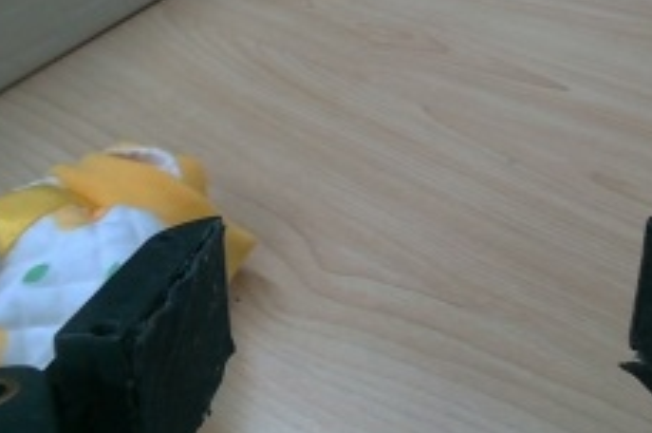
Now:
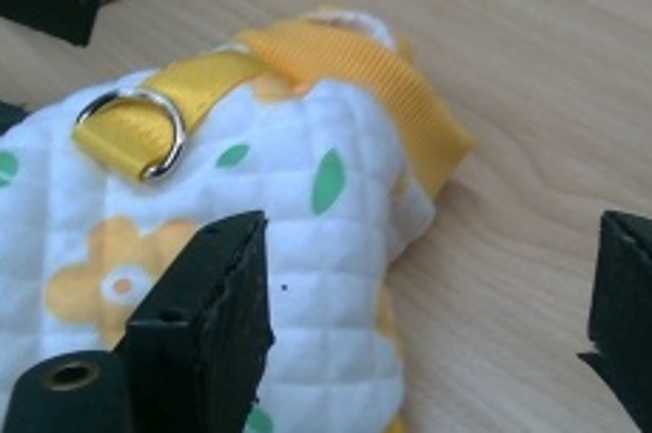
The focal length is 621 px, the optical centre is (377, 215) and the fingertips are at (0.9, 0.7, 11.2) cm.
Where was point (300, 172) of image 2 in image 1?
[91, 282]
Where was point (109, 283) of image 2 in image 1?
out of view
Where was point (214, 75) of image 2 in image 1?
[24, 208]
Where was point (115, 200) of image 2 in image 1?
out of view
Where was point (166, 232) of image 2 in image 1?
out of view
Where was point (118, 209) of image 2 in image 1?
out of view
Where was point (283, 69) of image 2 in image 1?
[87, 197]
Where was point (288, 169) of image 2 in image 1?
[82, 280]
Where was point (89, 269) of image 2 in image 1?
out of view
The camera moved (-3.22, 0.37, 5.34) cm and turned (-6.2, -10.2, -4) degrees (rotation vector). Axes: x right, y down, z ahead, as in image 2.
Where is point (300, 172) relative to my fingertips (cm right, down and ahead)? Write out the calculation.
Same point in image 1: (91, 282)
Lens distortion: small
With the camera's turn undone = (91, 282) rotated by (6.2, 10.2, 4) degrees = (216, 197)
Disparity in x = 216 - 300 = -84 px
Pixels from centre = 216 - 377 = -161 px
Depth = (focal length · move right - pixels from centre · move ahead) / disparity = (621 · (-3.22) - (-161) · 5.34) / (-84) = (-1999.62 - (-859.74)) / (-84) = -1139.88 / (-84) = 13.6 cm
Right of the camera = (x - centre x) · depth / focal length = (300 - 377) · 13.6 / 621 = -1.7 cm
Down from the camera = (y - centre y) · depth / focal length = (172 - 215) · 13.6 / 621 = -0.9 cm
From the fingertips = (right, down, depth) - fingertips = (-1.7, -0.9, 13.6) - (0.9, 0.7, 11.2) = (-2.6, -1.6, 2.4) cm
Between the fingers? no
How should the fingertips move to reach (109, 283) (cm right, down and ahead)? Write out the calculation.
Same point in image 1: out of view, so can't triangulate
Estimated depth ≈ 12.4 cm
Right of the camera = (x - centre x) · depth / focal length = (109 - 377) · 12.4 / 621 = -5.4 cm
Down from the camera = (y - centre y) · depth / focal length = (283 - 215) · 12.4 / 621 = 1.4 cm
From the fingertips = (right, down, depth) - fingertips = (-5.4, 1.4, 12.4) - (0.9, 0.7, 11.2) = (-6.3, 0.7, 1.2) cm
Between the fingers? no
